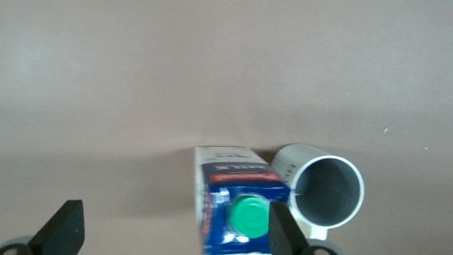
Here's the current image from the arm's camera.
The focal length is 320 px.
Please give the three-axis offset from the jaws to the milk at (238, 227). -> Right by 42 millimeters, down by 39 millimeters, forward by 69 millimeters.
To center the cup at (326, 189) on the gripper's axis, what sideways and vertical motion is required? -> Right by 182 millimeters, down by 75 millimeters.
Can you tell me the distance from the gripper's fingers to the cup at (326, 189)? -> ~311 millimeters.
